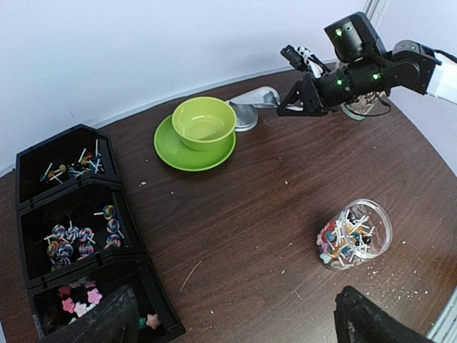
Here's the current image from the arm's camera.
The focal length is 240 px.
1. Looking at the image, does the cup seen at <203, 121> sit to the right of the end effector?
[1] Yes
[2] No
[2] No
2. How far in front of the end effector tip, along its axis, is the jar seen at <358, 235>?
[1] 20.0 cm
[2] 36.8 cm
[1] 20.0 cm
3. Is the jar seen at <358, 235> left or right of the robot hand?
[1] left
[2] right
[2] right
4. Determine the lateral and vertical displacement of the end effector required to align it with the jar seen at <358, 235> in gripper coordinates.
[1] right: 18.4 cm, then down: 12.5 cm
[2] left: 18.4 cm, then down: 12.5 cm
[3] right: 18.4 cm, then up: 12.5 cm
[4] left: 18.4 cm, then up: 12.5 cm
[1] right: 18.4 cm, then down: 12.5 cm
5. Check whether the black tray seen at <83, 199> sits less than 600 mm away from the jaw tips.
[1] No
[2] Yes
[2] Yes
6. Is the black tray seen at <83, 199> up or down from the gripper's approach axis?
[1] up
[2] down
[2] down
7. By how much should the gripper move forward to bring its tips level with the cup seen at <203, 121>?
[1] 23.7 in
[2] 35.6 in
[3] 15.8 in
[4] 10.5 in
[3] 15.8 in
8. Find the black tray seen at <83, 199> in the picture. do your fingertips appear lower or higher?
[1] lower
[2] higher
[1] lower
